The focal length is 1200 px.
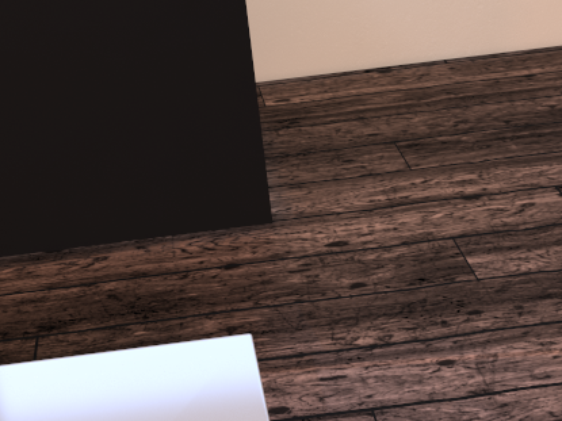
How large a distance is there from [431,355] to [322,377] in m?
0.21

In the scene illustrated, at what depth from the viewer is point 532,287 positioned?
2.43m

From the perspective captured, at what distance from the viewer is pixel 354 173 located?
3.06m

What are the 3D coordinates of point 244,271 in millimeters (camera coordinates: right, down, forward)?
(-80, 133, 2608)

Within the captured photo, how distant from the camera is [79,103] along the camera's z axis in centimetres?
263

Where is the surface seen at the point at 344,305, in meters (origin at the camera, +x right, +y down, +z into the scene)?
(0.13, 0.19, 2.43)

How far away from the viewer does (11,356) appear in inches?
92.7

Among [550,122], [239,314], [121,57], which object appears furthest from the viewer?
[550,122]

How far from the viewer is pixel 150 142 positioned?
2695 mm

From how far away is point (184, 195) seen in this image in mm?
2764

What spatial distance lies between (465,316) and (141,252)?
0.79 meters

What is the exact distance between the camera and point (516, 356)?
2.20m

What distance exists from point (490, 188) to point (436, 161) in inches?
9.0

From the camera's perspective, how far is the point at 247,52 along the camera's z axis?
2.62 metres

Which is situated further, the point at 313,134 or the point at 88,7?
the point at 313,134

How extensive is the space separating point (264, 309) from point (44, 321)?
0.46 meters

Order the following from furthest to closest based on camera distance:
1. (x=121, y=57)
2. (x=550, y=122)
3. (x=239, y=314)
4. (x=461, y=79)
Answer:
(x=461, y=79), (x=550, y=122), (x=121, y=57), (x=239, y=314)

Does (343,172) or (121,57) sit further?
(343,172)

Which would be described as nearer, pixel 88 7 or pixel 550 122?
pixel 88 7

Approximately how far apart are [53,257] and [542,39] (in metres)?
1.89

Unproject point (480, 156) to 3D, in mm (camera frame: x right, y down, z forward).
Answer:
(510, -138, 3096)

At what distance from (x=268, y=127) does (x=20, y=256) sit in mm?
933

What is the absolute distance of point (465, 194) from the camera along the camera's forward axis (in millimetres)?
2884
